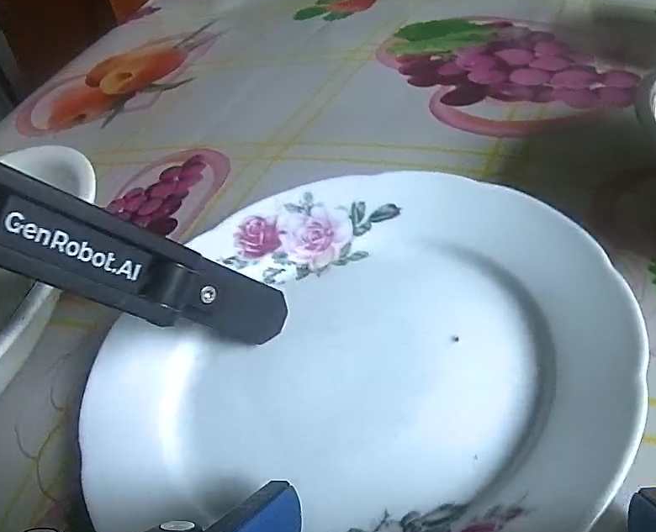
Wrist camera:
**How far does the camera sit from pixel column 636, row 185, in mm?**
245mm

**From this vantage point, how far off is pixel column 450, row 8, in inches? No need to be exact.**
17in

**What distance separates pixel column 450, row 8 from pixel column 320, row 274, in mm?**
323mm

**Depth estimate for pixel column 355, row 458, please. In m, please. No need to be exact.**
0.16m

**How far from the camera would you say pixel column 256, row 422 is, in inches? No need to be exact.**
7in

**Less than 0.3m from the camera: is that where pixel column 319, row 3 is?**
No

